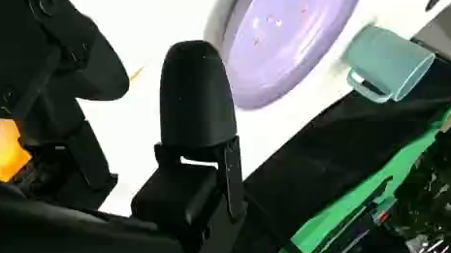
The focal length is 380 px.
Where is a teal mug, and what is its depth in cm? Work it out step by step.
Pixel: (385, 60)
Endpoints: (347, 46), (416, 84)
Apparent size = sqrt((416 - 347)^2 + (84 - 46)^2) = 79 px
Actual size: about 11.3 cm
Depth = focal length * actual size / apparent size = 380 * 11.3 / 79 = 54.4 cm
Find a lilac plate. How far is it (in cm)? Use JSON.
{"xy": [298, 7], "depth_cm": 37.2}
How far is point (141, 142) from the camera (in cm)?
35.1
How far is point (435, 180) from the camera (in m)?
3.73
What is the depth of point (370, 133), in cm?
95.0
